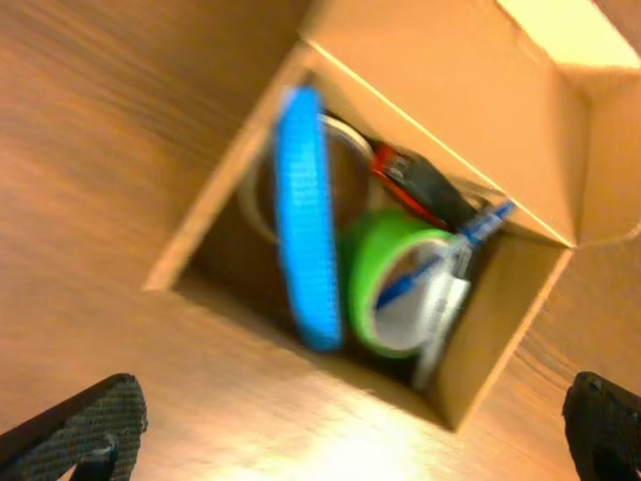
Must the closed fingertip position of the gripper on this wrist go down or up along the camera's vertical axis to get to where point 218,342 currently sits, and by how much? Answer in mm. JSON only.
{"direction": "down", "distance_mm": 39}

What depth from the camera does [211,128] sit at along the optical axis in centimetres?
29.2

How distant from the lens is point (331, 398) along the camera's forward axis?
344 millimetres

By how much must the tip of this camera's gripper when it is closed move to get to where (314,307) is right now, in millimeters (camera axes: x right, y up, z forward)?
(-11, -3, 146)

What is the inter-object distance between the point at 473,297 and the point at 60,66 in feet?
0.983

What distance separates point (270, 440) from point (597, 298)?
0.316m

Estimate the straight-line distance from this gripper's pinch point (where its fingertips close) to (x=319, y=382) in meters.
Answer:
0.256

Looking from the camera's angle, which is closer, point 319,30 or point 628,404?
point 628,404

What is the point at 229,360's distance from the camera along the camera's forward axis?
322mm

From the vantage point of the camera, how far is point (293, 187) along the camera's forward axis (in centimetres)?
22.8

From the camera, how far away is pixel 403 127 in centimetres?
22.7

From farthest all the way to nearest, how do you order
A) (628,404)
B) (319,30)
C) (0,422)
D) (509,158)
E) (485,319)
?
(0,422) → (485,319) → (509,158) → (319,30) → (628,404)

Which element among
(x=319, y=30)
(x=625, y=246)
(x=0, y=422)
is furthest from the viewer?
(x=625, y=246)

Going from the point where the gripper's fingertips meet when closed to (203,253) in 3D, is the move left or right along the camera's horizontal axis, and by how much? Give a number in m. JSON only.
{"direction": "left", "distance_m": 0.086}

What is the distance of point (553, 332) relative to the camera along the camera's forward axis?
1.235ft

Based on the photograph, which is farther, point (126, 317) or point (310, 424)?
point (310, 424)

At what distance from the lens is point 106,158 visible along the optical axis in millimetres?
284

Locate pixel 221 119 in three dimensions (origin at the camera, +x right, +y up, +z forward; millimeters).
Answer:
(-65, 80, 292)

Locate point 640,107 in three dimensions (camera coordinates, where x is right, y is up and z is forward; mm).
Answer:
(208, 87, 262)

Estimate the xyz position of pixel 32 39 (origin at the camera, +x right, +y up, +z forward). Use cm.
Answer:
(-16.6, 11.6, 26.6)

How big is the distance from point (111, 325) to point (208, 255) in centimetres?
7.9

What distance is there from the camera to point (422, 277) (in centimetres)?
28.4

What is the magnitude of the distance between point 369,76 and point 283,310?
17.9 cm

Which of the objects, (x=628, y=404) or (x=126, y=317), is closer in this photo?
(x=628, y=404)

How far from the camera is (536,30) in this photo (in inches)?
10.92

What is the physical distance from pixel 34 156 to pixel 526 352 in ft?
1.313

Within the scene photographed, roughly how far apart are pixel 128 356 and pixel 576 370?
38.5cm
